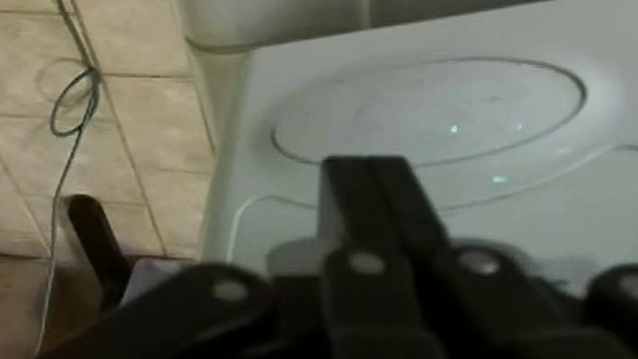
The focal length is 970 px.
* **real length of the large oval button at pixel 431,112 (centimetres):** 6.3
* **estimated depth of the large oval button at pixel 431,112 (centimetres):** 20.0
